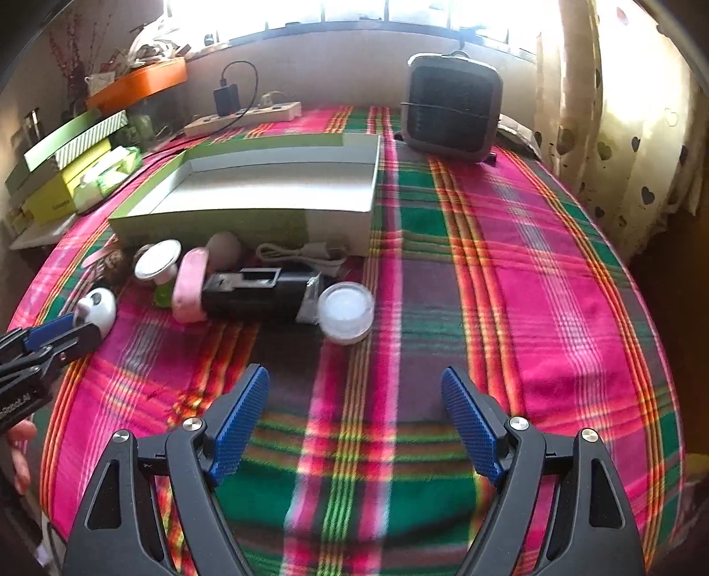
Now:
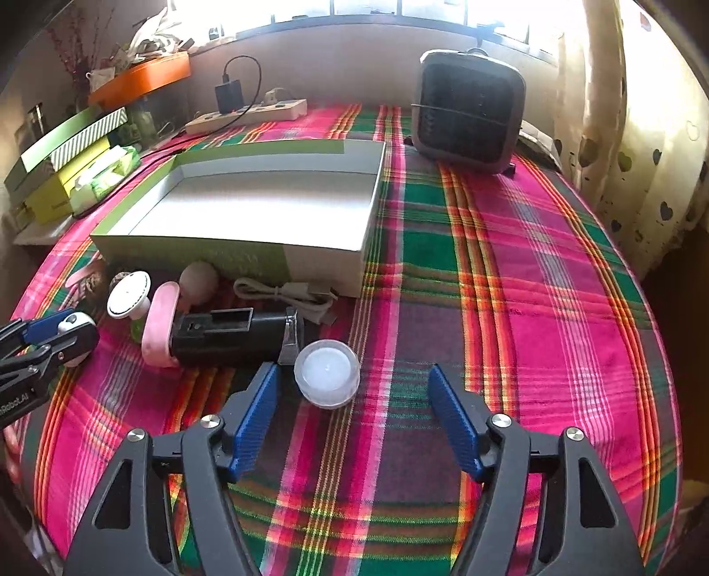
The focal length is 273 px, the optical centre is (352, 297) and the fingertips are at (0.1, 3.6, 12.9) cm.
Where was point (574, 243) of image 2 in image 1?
[552, 217]
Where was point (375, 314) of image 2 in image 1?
[382, 268]
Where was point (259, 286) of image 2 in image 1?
[280, 249]
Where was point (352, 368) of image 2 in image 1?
[367, 303]
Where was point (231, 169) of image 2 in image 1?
[237, 163]
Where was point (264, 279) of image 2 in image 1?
[284, 243]
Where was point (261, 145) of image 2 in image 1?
[266, 139]
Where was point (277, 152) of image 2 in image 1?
[281, 146]
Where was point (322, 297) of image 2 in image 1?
[338, 253]
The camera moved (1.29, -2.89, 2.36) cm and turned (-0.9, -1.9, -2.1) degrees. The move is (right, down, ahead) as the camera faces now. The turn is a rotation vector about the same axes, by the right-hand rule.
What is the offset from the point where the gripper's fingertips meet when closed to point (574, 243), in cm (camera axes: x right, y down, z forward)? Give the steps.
Match in image 1: (552, 217)
Lens distortion: too large to triangulate
Depth ≈ 19.0 cm
Right of the camera ≈ 20.9 cm
Down from the camera ≈ -5.1 cm
From the fingertips = (right, down, depth) − fingertips = (20.9, -5.1, 19.0) − (0.1, 3.6, 12.9) = (20.8, -8.7, 6.1) cm
Would closing now pinch that exact spot? no
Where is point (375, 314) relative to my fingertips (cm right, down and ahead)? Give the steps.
Match in image 1: (382, 268)
Lens distortion: small
With the camera's turn undone = (382, 268) rotated by (0.9, 1.9, 2.1) degrees = (392, 265)
Shift in y = 265 − 314 = -49 px
Pixels from centre = 265 − 297 = -32 px
Depth = (focal length × move down − pixels from centre × move ahead) ÷ shift = (273 × (-2.89) − (-32) × 2.36) ÷ (-49) = (-788.97 − (-75.52)) ÷ (-49) = -713.45 ÷ (-49) = 14.6 cm
Right of the camera = (x − centre x) × depth ÷ focal length = (375 − 352) × 14.6 ÷ 273 = 1.2 cm
Down from the camera = (y − centre y) × depth ÷ focal length = (314 − 297) × 14.6 ÷ 273 = 0.9 cm
From the fingertips = (right, down, depth) − fingertips = (1.2, 0.9, 14.6) − (0.1, 3.6, 12.9) = (1.1, -2.7, 1.7) cm
Would closing now pinch that exact spot? no
